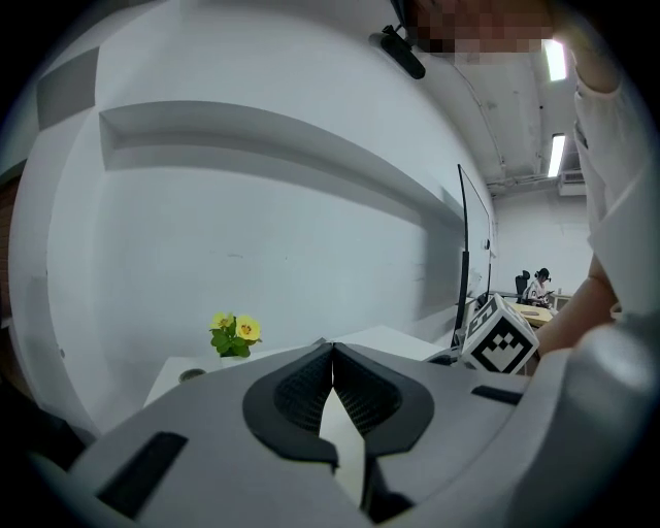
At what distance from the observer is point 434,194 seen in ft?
2.70

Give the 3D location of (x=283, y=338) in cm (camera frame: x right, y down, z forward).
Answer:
(-18.2, 28.9, 55.3)

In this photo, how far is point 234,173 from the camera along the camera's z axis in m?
0.45

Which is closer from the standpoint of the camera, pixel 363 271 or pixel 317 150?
pixel 317 150

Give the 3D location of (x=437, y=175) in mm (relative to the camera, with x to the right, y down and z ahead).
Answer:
(757, -623, 880)

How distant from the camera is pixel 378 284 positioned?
80.1 cm

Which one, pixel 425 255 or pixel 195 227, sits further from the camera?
pixel 425 255

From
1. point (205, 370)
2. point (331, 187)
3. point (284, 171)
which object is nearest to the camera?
point (205, 370)

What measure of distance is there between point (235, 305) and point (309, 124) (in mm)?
657

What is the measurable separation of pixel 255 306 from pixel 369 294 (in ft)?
1.76

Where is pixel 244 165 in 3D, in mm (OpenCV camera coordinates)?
(-306, -355, 462)

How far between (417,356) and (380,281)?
0.43 metres

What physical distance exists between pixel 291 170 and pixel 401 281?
2.756ft

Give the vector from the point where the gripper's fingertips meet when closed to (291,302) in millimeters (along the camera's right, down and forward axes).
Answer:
(-155, 93, 460)

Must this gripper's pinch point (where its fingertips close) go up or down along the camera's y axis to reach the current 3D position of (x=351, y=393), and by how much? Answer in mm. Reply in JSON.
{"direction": "down", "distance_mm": 29}

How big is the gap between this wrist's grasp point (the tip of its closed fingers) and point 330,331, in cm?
60.3

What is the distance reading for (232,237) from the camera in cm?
46.2

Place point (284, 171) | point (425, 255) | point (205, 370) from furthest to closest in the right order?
point (425, 255) → point (284, 171) → point (205, 370)

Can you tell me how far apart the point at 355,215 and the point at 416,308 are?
2.670 ft

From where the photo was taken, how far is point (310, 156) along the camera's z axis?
581 millimetres

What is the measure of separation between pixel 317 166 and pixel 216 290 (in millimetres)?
617

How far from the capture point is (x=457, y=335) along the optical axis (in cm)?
17.2

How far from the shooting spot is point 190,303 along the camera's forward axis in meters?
0.40

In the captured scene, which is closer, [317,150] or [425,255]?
[317,150]

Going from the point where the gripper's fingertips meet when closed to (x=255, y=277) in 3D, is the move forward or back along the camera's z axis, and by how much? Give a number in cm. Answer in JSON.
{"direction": "forward", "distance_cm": 39.3}

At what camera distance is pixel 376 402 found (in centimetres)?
6.2

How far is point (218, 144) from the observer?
404mm
